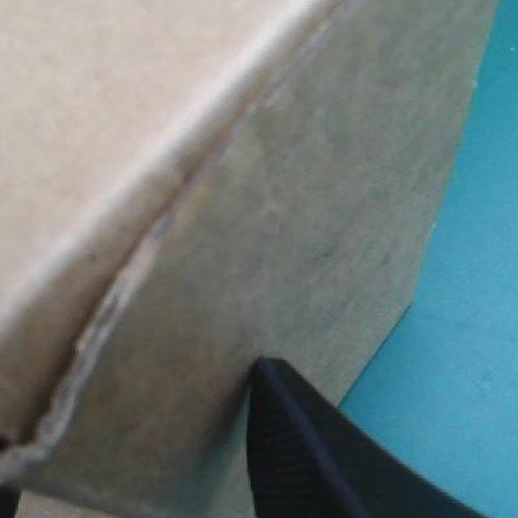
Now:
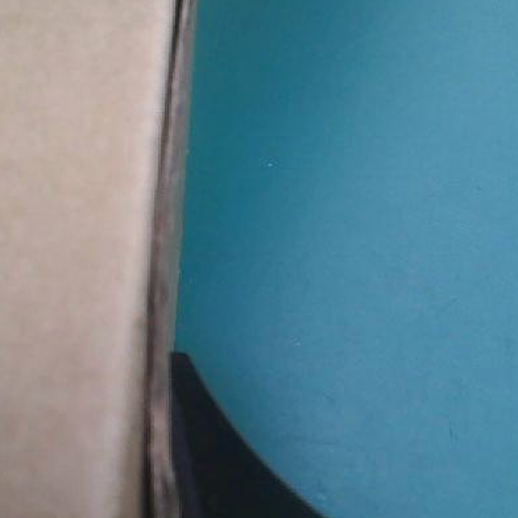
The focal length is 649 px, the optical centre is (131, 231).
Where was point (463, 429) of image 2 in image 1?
out of view
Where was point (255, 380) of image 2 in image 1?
[430, 276]
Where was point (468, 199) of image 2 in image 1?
out of view
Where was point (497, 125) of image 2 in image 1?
out of view
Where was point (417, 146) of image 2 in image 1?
out of view
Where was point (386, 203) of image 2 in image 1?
out of view
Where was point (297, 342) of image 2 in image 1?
[486, 248]
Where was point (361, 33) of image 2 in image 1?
out of view
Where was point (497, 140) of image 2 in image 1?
out of view
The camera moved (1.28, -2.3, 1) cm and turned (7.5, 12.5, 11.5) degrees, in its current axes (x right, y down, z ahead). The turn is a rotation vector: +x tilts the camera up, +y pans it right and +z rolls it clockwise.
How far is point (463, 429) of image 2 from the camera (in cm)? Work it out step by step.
Match in image 1: out of view, so can't triangulate
Depth ~ 21.6 cm
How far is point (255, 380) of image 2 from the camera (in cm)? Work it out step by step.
Match in image 1: (430, 276)
Lens distortion: small
Corrected for the turn = (430, 276) rotated by (-7.5, -12.5, -11.5) degrees = (286, 312)
Shift in y = 312 - 380 = -68 px
Pixels from centre = 312 - 231 = 81 px
Depth = (focal length * move down - pixels from centre * move ahead) / shift = (649 * (-2.3) - 81 * 1) / (-68) = (-1492.7 - 81) / (-68) = -1573.7 / (-68) = 23.1 cm
